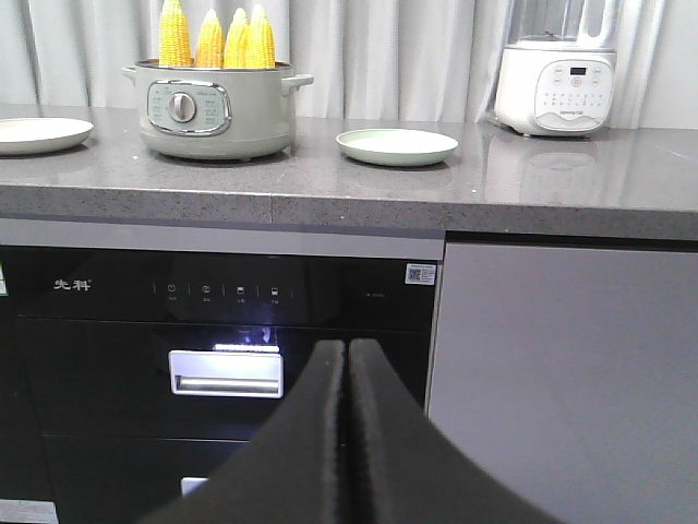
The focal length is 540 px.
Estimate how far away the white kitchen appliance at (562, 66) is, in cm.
104.1
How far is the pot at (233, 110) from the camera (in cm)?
79.3
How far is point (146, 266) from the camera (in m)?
0.743
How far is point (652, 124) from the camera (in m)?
1.267
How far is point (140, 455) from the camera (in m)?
0.872
